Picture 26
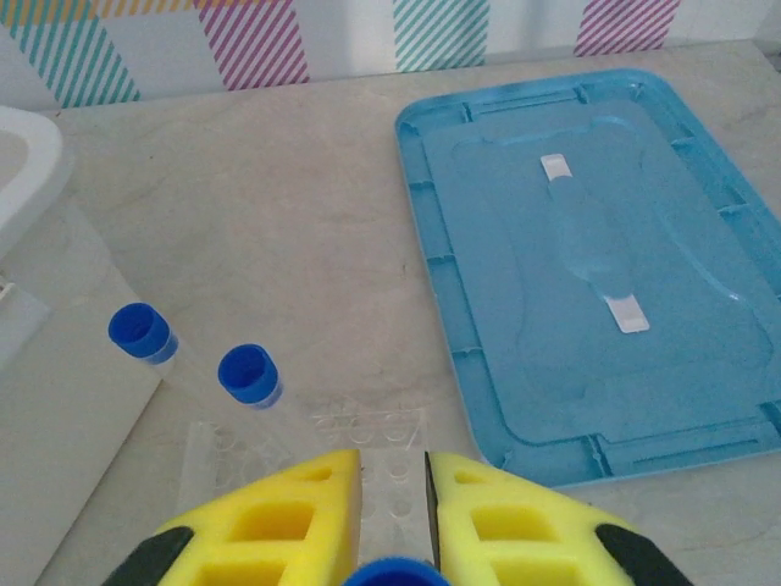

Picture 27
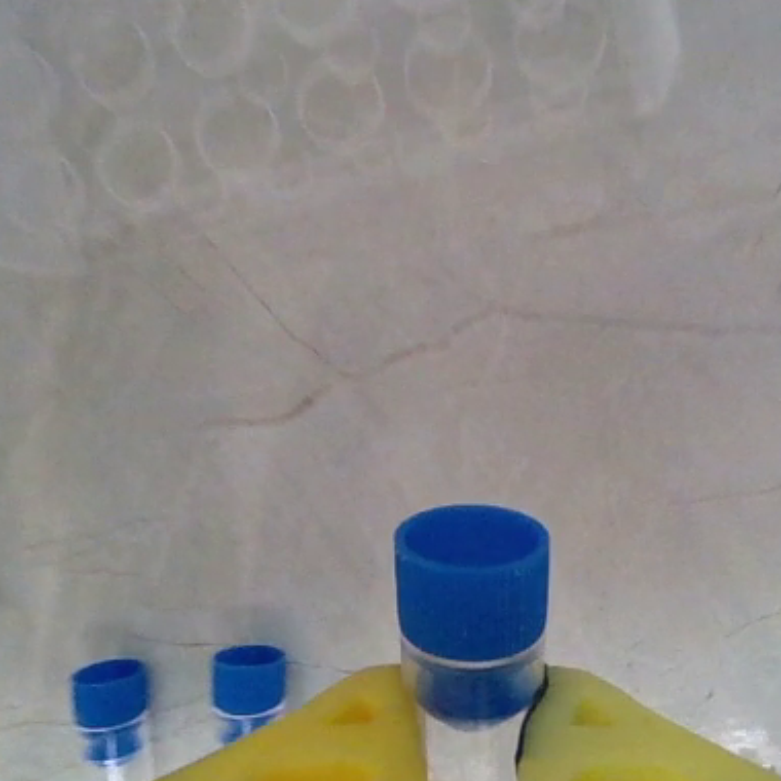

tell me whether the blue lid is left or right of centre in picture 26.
left
